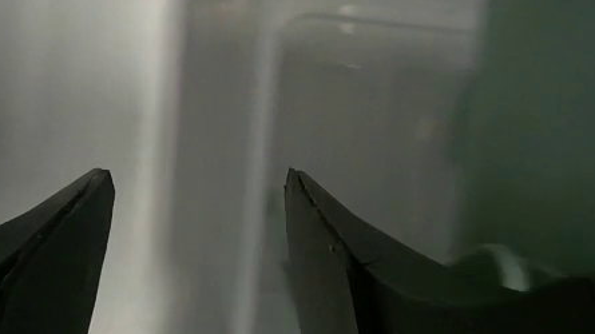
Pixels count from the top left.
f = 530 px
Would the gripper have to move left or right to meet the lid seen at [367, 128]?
right
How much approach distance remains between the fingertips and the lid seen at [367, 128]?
4.6 in
